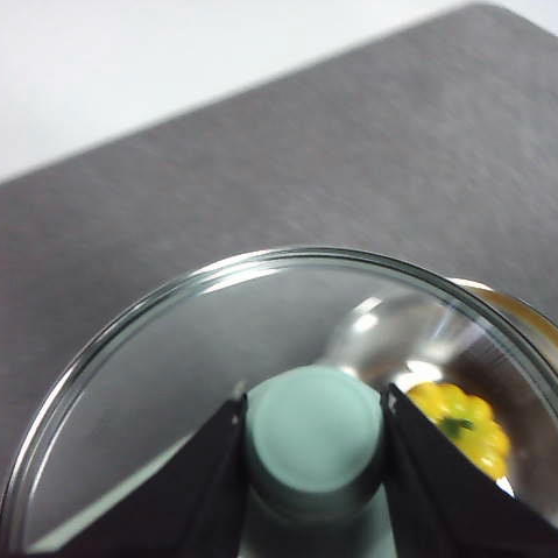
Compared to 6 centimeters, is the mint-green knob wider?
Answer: no
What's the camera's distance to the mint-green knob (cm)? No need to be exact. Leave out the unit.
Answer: 11
